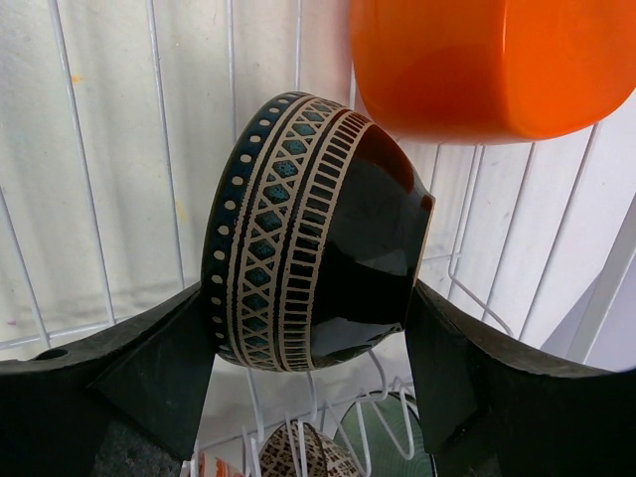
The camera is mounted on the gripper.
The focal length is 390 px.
How far away from the viewer does the point at (612, 282) sit? No need to be exact. -> 20cm
Length of the straight line joining the point at (200, 14) and the point at (413, 199)? No need to be exact. -> 12cm
Given the point at (56, 222) and the point at (522, 141), return the one farther from the camera. -> The point at (56, 222)
